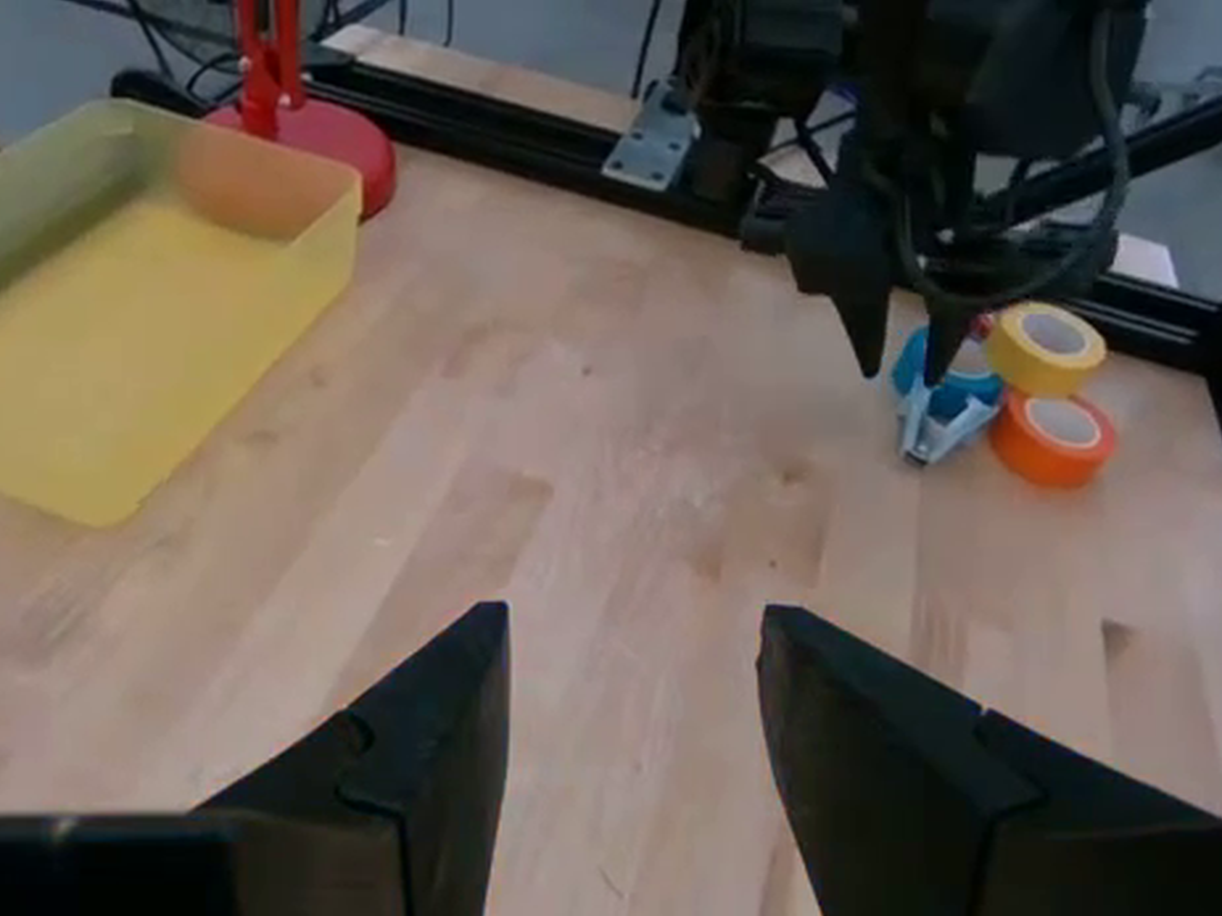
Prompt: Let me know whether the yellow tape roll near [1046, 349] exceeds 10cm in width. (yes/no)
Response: No.

